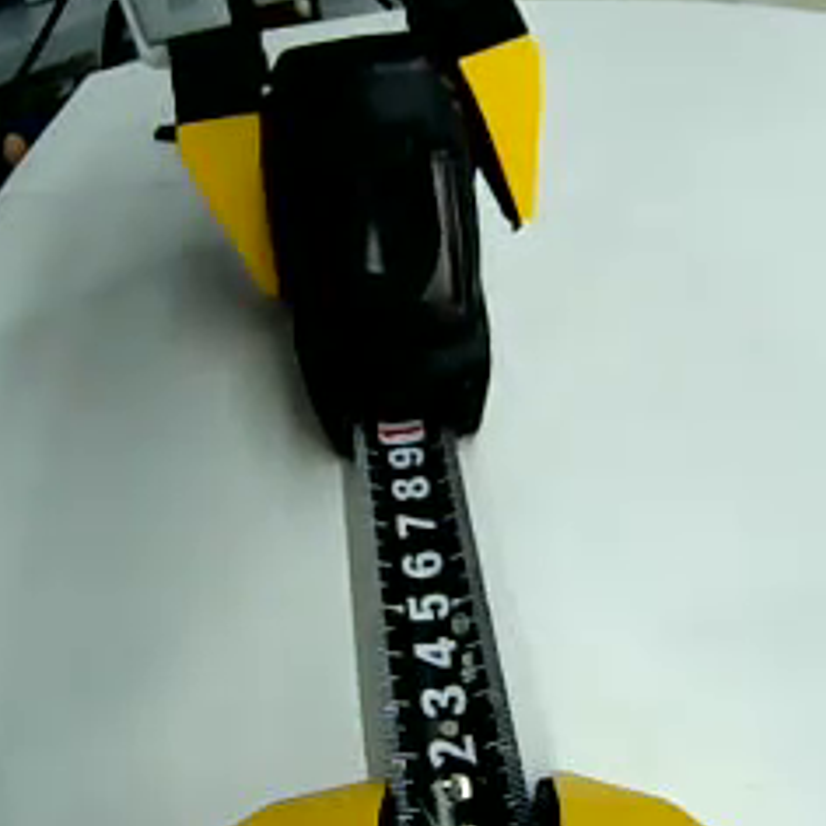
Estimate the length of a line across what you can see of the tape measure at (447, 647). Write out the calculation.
Physical span ≈ 2.5 cm
Endpoints: (366, 663), (494, 639)
Span in pixels = sqrt((494 - 366)^2 + (663 - 639)^2) = 130 px
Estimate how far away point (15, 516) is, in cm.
17.3
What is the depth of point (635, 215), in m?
0.253
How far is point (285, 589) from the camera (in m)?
0.159
